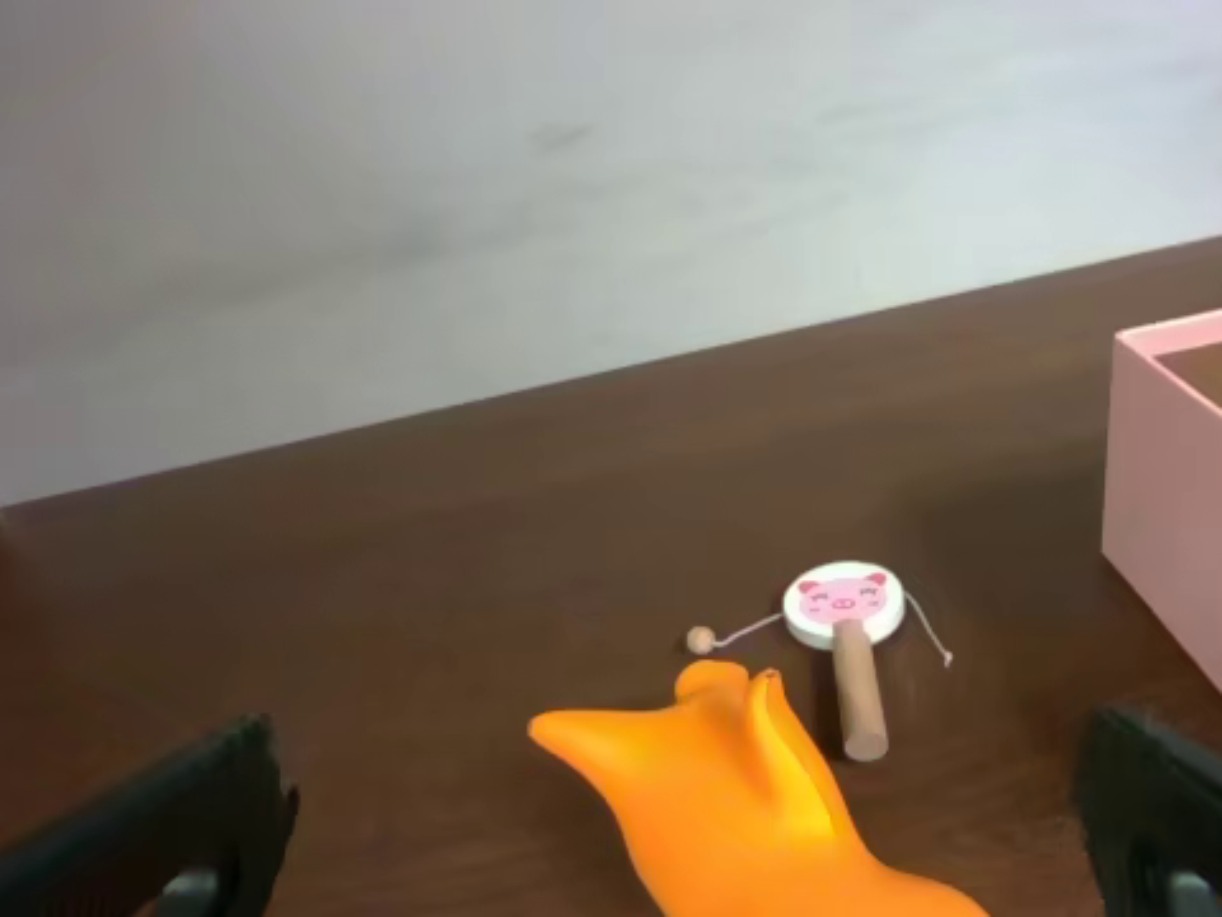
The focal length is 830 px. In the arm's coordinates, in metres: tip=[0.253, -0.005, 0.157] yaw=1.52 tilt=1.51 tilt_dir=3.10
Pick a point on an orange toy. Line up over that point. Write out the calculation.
Orange toy: pixel (706, 773)
Going straight down, the gripper lands: below the image
Error right in the image ≈ -0.017 m
Error up in the image ≈ 0.086 m
Image right, in the arm's axes = (cos(yaw), sin(yaw)) = (cos(1.52), sin(1.52)) = (0.051, 0.999)
Image up, in the arm's axes = (-sin(yaw), cos(yaw)) = (-0.999, 0.051)
Move = error right × image right + error up × image up = -0.017 × (0.051, 0.999) + 0.086 × (-0.999, 0.051) = (-0.087, -0.013) m
Goal = tip + move = (0.253, -0.005) + (-0.087, -0.013) = (0.166, -0.018) m
Distance to move = √((-0.087)² + (-0.013)²) = 0.088 m
Lined up to begin with (within 0.02 m)? 0.088 ≥ 0.02, so no
